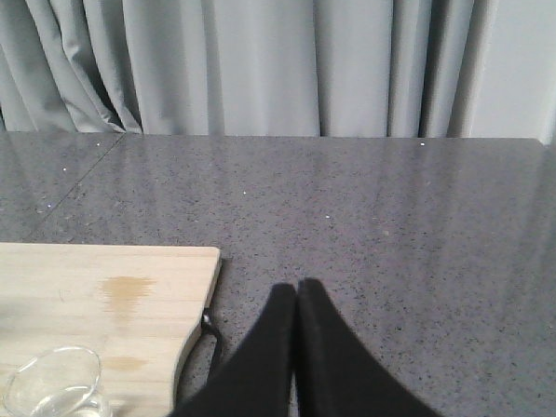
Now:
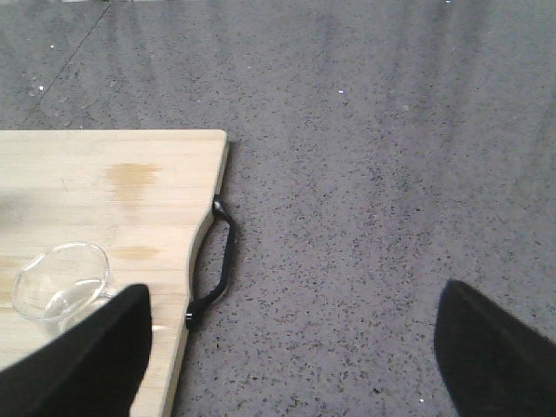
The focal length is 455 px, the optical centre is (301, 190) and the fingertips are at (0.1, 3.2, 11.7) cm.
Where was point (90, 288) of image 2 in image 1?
[78, 395]
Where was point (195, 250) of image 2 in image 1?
[181, 363]
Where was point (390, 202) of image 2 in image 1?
[373, 320]
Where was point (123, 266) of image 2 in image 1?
[109, 377]
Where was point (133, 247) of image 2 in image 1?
[121, 357]
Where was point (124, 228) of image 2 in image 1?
[114, 338]
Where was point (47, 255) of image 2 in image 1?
[42, 358]
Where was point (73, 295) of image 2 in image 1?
[60, 400]
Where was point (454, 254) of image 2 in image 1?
[434, 374]
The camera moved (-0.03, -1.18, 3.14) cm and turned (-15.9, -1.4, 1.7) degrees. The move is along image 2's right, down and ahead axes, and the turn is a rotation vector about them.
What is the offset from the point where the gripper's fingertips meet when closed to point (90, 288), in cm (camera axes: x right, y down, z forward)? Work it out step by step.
Match in image 1: (78, 395)
Lens distortion: small, but the parallax is too slight for a reliable depth
Depth by eye: about 29.4 cm
Right of the camera = (x - centre x) * depth / focal length = (90 - 301) * 29.4 / 455 = -13.6 cm
Down from the camera = (y - centre y) * depth / focal length = (288 - 190) * 29.4 / 455 = 6.3 cm
From the fingertips = (right, down, depth) - fingertips = (-13.6, 6.3, 29.4) - (0.1, 3.2, 11.7) = (-13.7, 3.1, 17.7) cm
If I closed now, would that point be between the fingertips? no
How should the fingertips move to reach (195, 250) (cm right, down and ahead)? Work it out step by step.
Match in image 1: (181, 363)
Lens distortion: small, but the parallax is too slight for a reliable depth
Depth by eye: about 33.4 cm
Right of the camera = (x - centre x) * depth / focal length = (195 - 301) * 33.4 / 455 = -7.8 cm
Down from the camera = (y - centre y) * depth / focal length = (250 - 190) * 33.4 / 455 = 4.4 cm
From the fingertips = (right, down, depth) - fingertips = (-7.8, 4.4, 33.4) - (0.1, 3.2, 11.7) = (-7.9, 1.2, 21.7) cm
If I closed now, would that point be between the fingertips? no
